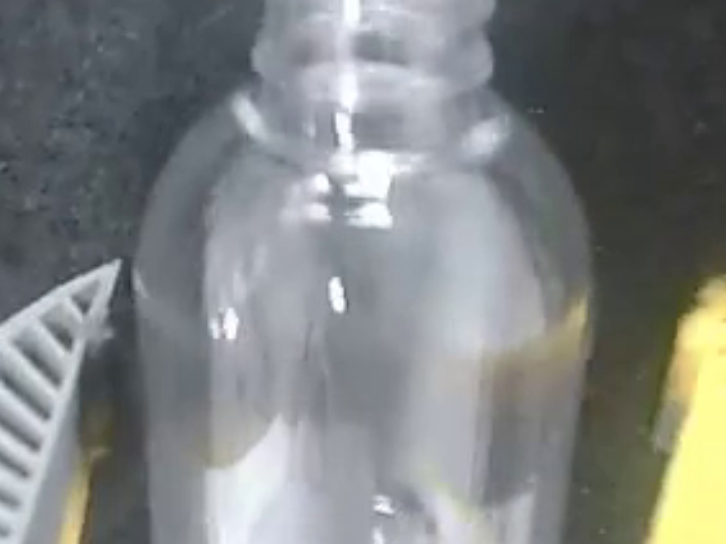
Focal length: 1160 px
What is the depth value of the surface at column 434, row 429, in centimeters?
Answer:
10.6
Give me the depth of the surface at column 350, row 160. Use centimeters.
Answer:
10.4
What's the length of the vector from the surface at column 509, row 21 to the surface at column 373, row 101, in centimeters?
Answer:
2.2
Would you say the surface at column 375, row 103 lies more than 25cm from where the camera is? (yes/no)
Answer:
No.
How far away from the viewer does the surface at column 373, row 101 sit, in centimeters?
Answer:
10.4
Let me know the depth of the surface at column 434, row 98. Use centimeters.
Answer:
10.5
